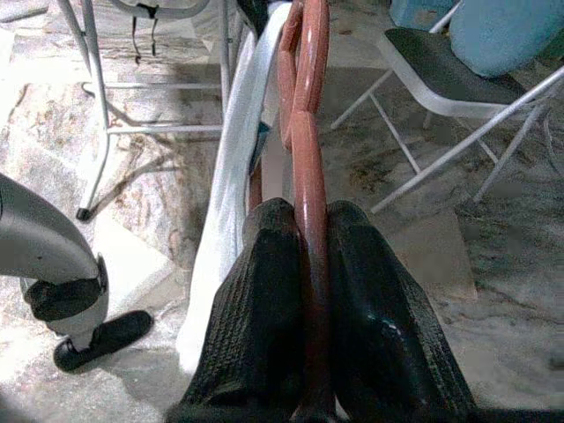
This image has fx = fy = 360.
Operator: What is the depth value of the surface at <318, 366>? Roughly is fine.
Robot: 7 centimeters
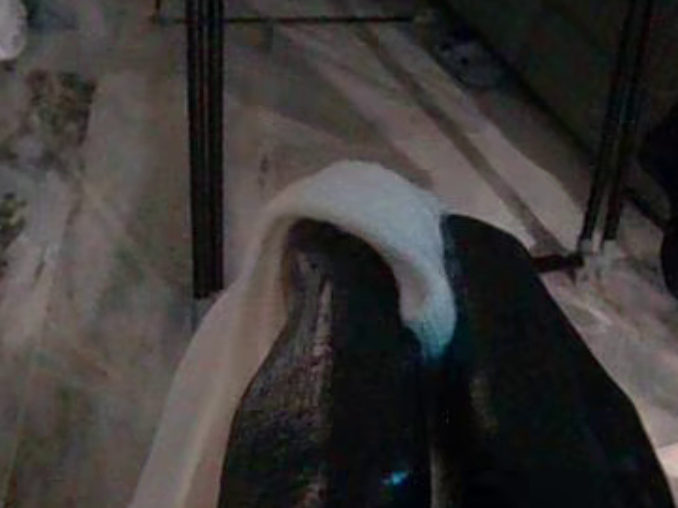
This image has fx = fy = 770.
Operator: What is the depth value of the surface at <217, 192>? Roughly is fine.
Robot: 79 centimeters
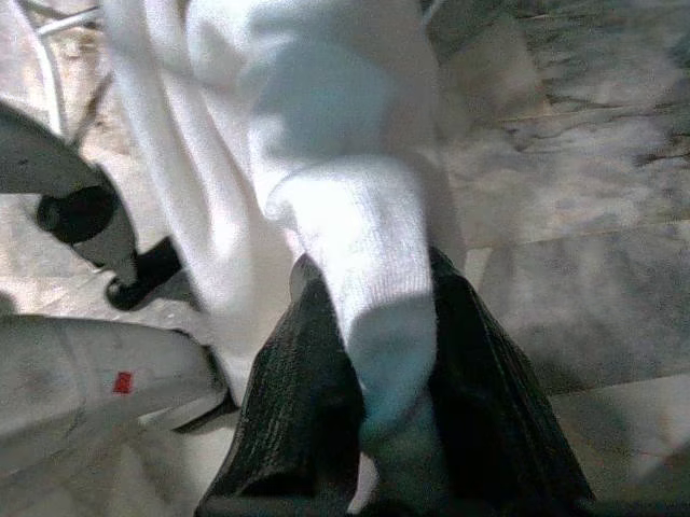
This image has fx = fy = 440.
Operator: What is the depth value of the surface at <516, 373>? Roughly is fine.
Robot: 6 centimeters
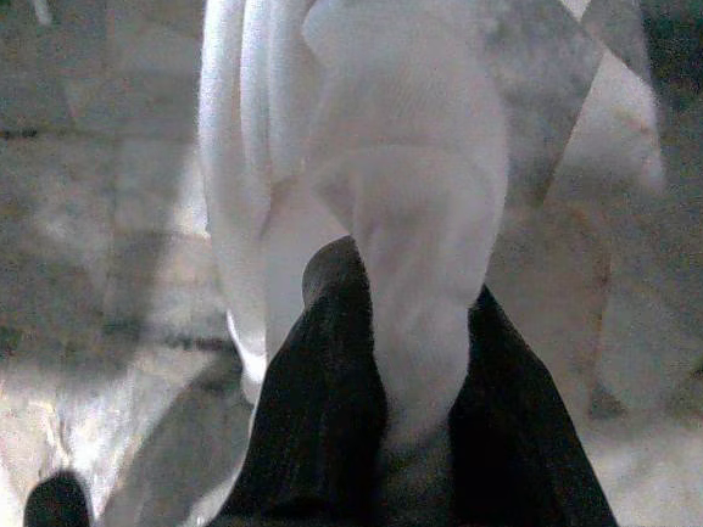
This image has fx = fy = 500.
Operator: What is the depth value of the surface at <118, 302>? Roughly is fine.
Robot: 66 centimeters
